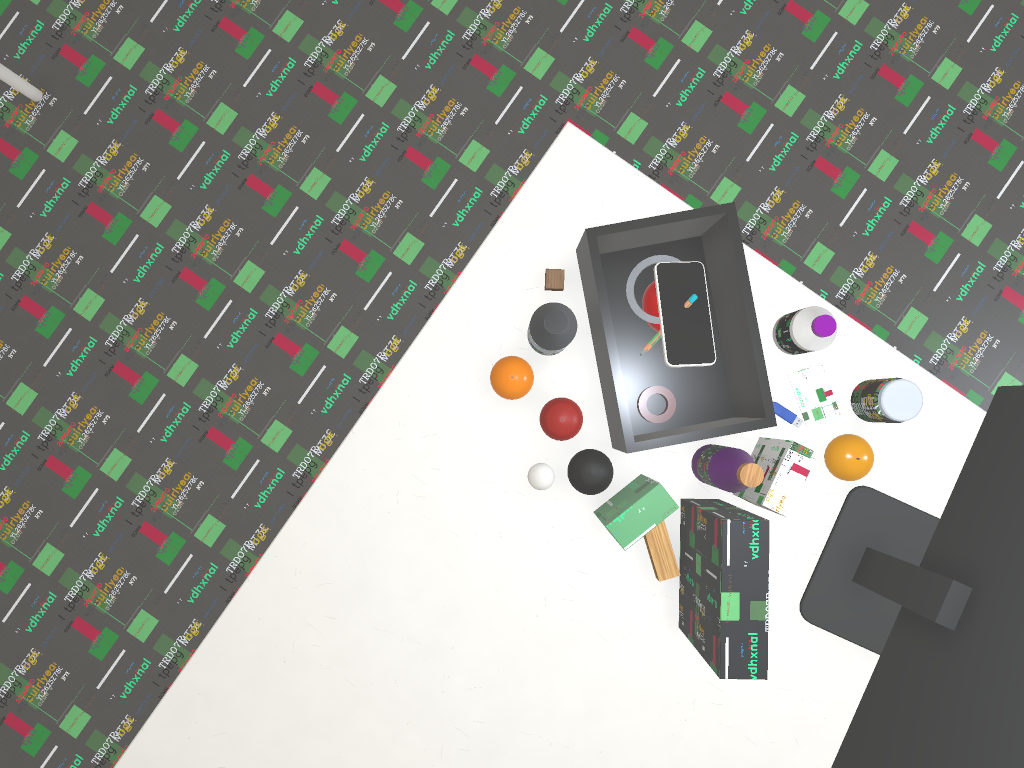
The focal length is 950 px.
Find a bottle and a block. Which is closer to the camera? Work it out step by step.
Bottle: pixel (551, 328), depth: about 120.9 cm
Block: pixel (554, 279), depth: about 138.9 cm
Compare the depths: 120.9 < 138.9
Answer: bottle
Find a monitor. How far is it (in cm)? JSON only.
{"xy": [942, 624], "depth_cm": 112.7}
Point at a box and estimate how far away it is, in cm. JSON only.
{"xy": [725, 586], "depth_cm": 113.7}
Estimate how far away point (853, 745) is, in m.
1.24
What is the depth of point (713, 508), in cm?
127.0
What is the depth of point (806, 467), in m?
1.25
